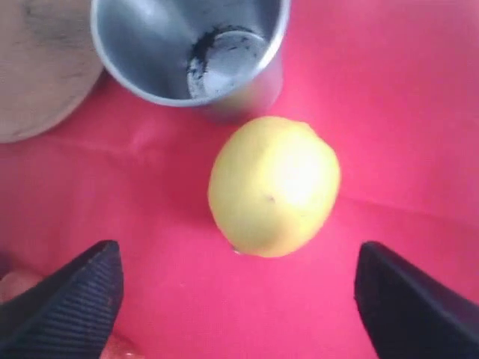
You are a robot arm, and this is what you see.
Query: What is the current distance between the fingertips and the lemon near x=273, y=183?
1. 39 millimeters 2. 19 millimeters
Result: 1
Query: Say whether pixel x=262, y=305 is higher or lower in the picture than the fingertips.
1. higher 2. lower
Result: 2
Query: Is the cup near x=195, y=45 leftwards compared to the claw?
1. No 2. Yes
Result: 2
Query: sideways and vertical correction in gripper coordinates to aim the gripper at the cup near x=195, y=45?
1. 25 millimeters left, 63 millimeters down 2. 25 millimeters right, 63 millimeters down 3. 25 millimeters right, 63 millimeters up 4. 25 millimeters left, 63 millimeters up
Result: 4
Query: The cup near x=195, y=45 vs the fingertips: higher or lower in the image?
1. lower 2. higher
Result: 2
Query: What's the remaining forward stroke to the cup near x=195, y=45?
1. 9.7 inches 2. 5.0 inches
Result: 2
